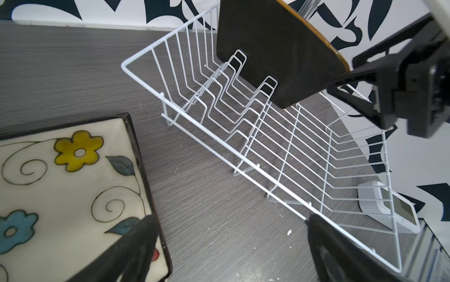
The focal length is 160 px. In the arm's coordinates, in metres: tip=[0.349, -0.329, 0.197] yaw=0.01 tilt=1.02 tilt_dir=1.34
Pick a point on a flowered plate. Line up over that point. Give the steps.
Flowered plate: pixel (75, 196)
Spot straight below the gripper: (185, 227)
Error right in the image: about -0.136 m
Error up in the image: about 0.030 m
Image right, in the arm's axes = (cos(yaw), sin(yaw)) = (cos(0.01), sin(0.01)) = (1.000, 0.010)
Image up, in the arm's axes = (-sin(yaw), cos(yaw)) = (-0.010, 1.000)
Move = error right * image right + error up * image up = -0.136 * (1.000, 0.010) + 0.030 * (-0.010, 1.000) = (-0.136, 0.029) m
Goal = tip + move = (0.349, -0.329) + (-0.136, 0.029) = (0.213, -0.300) m
Distance to move = sqrt((-0.136)^2 + 0.029^2) = 0.139 m
Already lined up (within 0.02 m)? 0.139 >= 0.02, so no
